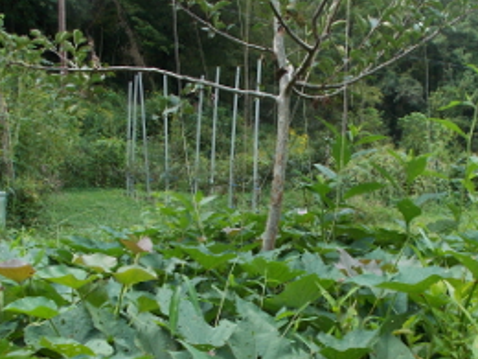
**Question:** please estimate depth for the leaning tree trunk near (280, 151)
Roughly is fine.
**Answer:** 377 centimeters

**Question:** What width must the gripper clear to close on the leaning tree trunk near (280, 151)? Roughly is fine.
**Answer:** 7 centimeters

